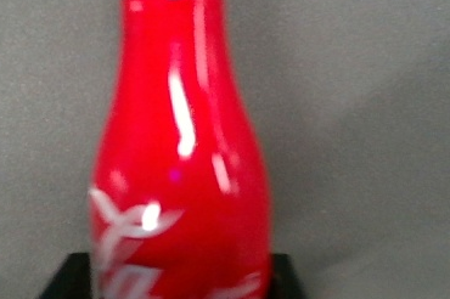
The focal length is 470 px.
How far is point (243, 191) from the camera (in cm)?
12.7
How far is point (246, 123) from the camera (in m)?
0.137
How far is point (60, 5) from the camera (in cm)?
15.1
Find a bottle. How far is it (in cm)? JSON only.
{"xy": [179, 195], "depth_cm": 12.0}
